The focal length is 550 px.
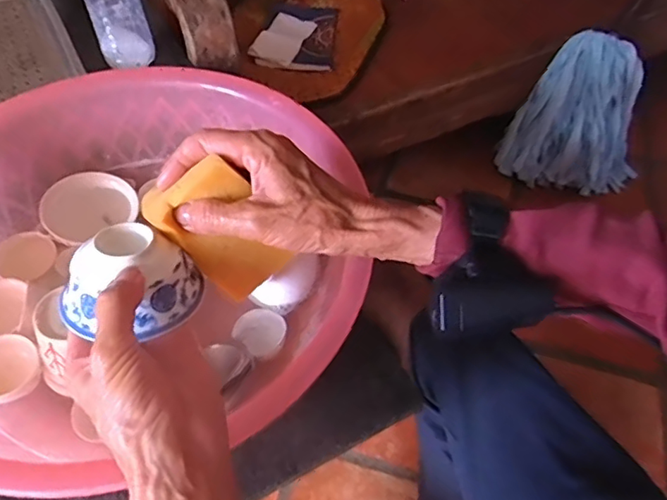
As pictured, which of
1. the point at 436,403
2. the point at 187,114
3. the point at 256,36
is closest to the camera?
the point at 187,114

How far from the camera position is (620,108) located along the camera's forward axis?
1.187 metres

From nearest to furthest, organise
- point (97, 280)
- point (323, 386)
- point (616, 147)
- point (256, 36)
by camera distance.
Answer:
point (97, 280), point (323, 386), point (256, 36), point (616, 147)

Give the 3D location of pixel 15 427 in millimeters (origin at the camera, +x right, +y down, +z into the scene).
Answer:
(-251, 141, 424)

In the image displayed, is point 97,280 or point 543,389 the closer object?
point 97,280

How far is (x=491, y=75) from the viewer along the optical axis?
1.121 metres

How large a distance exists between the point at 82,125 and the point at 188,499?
41.3 cm

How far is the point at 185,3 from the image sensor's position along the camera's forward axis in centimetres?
74.7

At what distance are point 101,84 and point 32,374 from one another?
28.2 centimetres

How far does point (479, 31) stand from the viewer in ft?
4.061

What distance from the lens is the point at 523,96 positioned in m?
1.243

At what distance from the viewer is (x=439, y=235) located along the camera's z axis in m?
0.349

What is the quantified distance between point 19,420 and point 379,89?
879 millimetres

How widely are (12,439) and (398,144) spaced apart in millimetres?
873

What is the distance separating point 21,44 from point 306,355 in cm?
67.0

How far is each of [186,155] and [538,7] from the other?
1.128m

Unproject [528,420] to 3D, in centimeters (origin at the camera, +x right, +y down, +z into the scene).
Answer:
(19.8, 17.3, 57.9)

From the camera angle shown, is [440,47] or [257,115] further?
[440,47]

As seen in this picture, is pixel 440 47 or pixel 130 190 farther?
pixel 440 47

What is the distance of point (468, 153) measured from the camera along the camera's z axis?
1.300 metres

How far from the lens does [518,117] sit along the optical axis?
1.290m

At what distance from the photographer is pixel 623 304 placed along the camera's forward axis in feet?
1.228

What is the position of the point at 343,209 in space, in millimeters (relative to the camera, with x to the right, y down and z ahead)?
(6, -25, 343)
